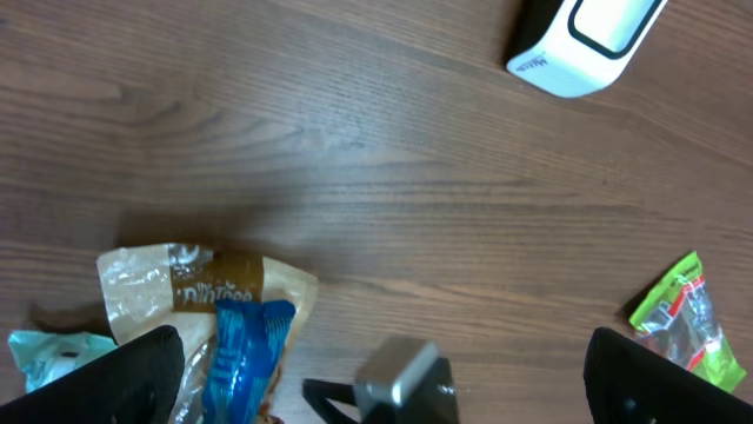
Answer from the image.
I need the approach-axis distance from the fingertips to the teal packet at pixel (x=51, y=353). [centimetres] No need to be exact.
12
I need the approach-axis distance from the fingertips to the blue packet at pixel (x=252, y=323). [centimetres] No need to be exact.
14
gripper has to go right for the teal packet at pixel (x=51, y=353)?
No
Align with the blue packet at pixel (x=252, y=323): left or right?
left
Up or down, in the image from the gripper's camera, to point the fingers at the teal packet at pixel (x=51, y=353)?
down
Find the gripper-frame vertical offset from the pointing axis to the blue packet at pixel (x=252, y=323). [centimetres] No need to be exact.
down: 12
